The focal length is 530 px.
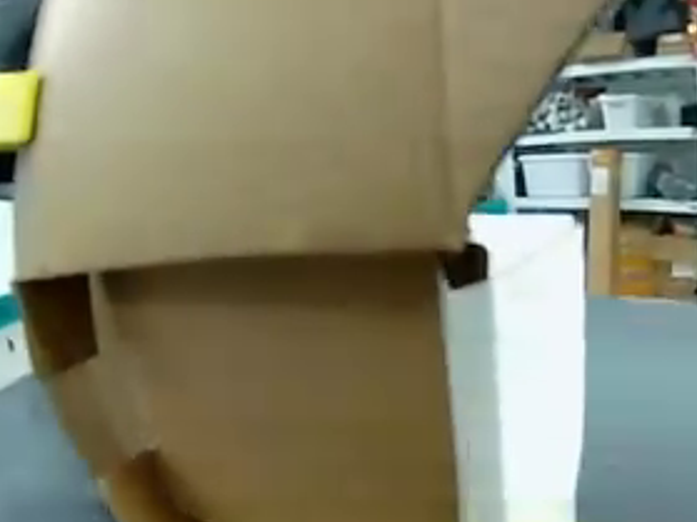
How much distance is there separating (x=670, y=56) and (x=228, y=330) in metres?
2.527

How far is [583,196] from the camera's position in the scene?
2.481m

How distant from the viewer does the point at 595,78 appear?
238.1 centimetres

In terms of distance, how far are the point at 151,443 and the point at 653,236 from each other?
2.603m

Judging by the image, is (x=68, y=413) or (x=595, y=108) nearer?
(x=68, y=413)

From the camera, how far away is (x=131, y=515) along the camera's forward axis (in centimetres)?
20.7

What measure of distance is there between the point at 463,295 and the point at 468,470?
0.096ft

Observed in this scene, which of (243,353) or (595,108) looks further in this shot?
(595,108)

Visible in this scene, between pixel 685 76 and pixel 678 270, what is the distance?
3.301 feet

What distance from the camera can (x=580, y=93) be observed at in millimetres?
2526

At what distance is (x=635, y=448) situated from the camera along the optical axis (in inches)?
9.19

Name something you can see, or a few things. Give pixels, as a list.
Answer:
- cardboard box (341, 23)

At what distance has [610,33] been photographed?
218.5cm

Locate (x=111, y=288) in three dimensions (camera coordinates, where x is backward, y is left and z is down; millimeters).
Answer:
(-210, 104, 8)

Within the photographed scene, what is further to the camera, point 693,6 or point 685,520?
point 693,6

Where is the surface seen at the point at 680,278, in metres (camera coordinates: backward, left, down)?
(-2.226, -1.632, 0.049)

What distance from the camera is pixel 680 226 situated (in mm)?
2239

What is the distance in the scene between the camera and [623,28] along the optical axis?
7.059 ft
